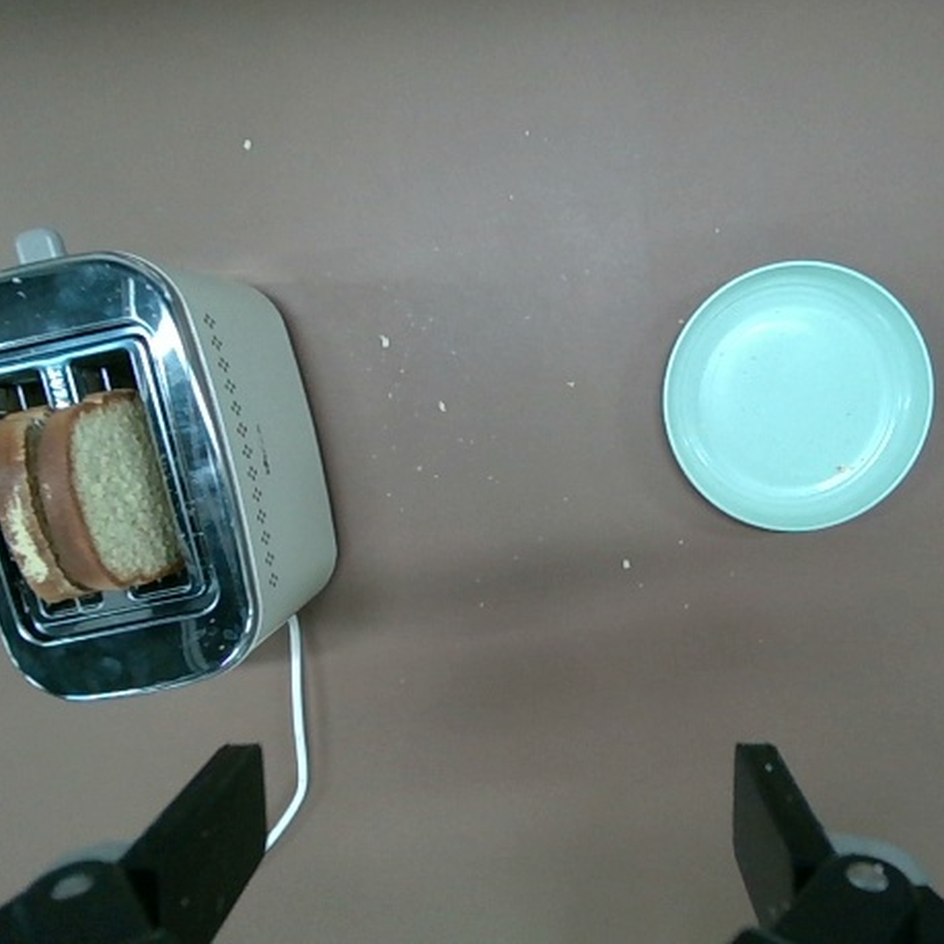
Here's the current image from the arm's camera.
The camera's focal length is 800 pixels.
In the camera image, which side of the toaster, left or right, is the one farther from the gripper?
Left
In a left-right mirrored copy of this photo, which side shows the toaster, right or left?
Right
